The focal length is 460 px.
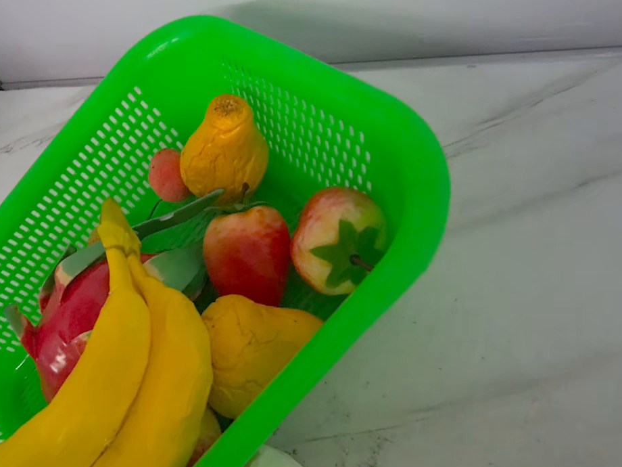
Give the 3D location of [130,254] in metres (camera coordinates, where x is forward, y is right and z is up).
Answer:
(0.251, -0.106, -0.011)

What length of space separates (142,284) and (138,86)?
17.0cm

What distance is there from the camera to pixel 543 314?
0.29 metres

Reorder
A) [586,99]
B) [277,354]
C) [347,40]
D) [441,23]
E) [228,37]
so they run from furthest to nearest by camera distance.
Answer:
1. [347,40]
2. [441,23]
3. [586,99]
4. [228,37]
5. [277,354]

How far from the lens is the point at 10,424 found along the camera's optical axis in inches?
13.06

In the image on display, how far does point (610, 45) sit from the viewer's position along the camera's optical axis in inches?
13.98

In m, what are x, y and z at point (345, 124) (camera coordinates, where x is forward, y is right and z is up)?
(0.268, 0.015, 0.055)

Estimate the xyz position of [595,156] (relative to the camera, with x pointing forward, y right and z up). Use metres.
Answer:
(0.315, 0.151, 0.040)

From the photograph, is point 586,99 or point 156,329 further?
point 586,99

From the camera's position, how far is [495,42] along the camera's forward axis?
14.45 inches

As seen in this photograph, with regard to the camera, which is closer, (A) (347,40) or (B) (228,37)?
(B) (228,37)

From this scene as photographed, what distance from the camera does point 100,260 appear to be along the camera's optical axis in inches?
10.82

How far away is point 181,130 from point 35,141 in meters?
0.25

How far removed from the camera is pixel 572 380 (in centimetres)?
27.2

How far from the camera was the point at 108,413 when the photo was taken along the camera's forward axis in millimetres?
200

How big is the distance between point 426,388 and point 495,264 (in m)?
0.08

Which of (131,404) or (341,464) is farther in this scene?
(341,464)

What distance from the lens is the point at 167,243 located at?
1.068 feet

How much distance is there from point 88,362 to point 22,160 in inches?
15.53

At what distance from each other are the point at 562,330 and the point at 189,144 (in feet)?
0.79

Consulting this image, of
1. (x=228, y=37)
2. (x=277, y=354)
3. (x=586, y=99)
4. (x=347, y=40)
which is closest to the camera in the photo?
(x=277, y=354)

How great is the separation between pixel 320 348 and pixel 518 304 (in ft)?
0.44

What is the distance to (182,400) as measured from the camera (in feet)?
0.69
